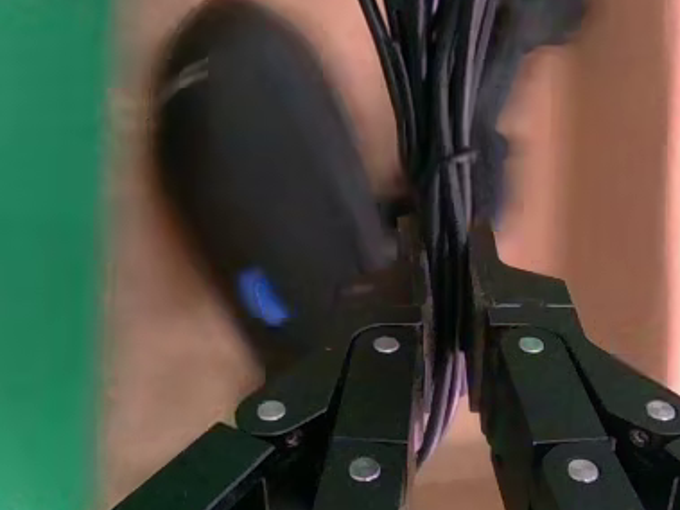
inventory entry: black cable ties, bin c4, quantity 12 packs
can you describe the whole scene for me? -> a black two-jawed gripper is holding a bundle of black cables over a tan, brownish surface. to the left of the cables there's a blurry dark rounded object with a blue spot, and a green strip runs down the left edge.
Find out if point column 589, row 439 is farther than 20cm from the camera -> no
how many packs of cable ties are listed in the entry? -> the entry lists 12 packs.
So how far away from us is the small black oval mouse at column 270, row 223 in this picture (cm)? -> Estimated at 22.8cm.
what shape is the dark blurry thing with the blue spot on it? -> it's a long, rounded oval.
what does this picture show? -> it shows a close-up of a black gripper pinching a bunch of black cables, with a blurry dark object and a tan surface behind it.
